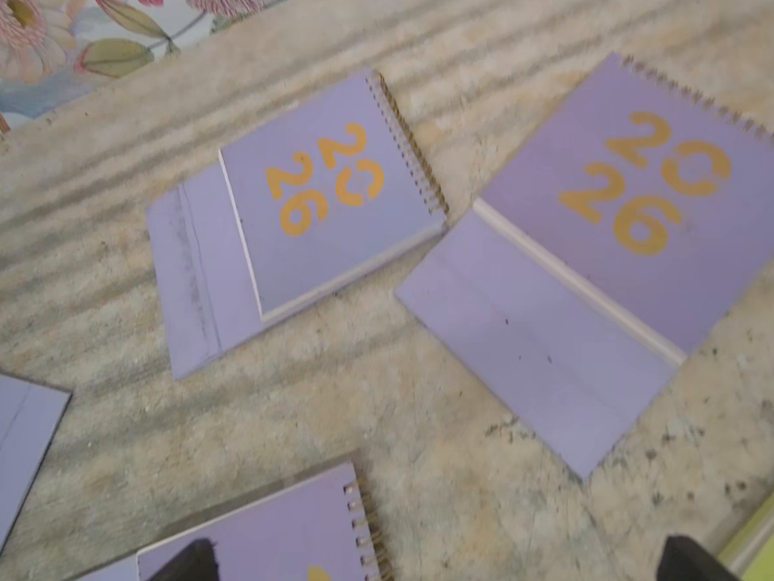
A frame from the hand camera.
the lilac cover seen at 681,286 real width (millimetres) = 151
